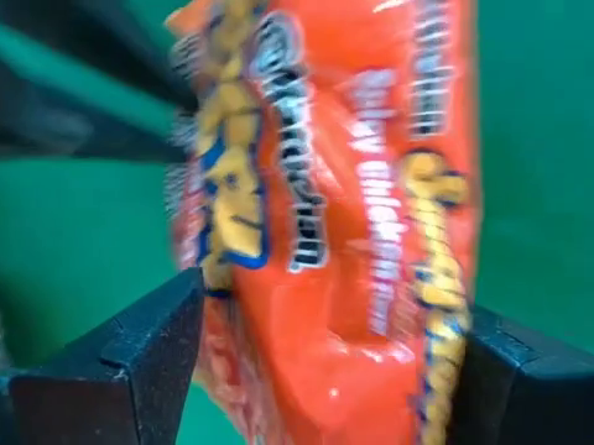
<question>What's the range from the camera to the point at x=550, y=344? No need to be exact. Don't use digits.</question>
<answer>seven centimetres</answer>
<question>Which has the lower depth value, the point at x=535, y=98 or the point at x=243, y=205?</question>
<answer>the point at x=243, y=205</answer>
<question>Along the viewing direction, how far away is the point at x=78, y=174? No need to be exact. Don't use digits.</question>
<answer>twenty-one centimetres</answer>
